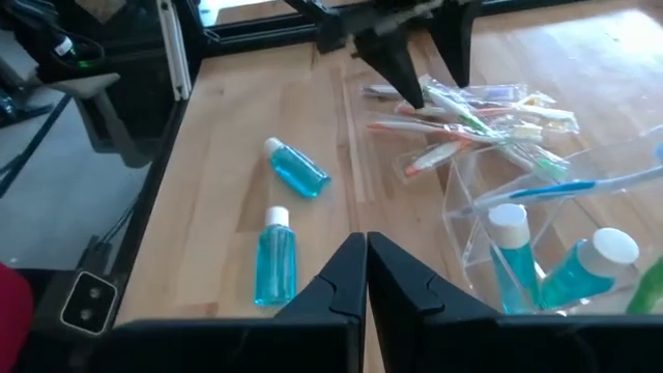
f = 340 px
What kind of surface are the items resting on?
A light wooden tabletop.
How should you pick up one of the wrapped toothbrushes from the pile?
Grip it across the handle through the wrapper and lift slowly so the others don't get dragged along.
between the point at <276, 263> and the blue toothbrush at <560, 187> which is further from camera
point at <276, 263>
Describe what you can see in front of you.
Two small bottles of blue liquid with white caps lie on a tabletop, near a pile of toothbrushes in clear plastic wrappers. On the right, a clear container holds more bottles, with an unwrapped toothbrush at its top. A black gripper reaches in from above, and dark gripper fingers show at the bottom.
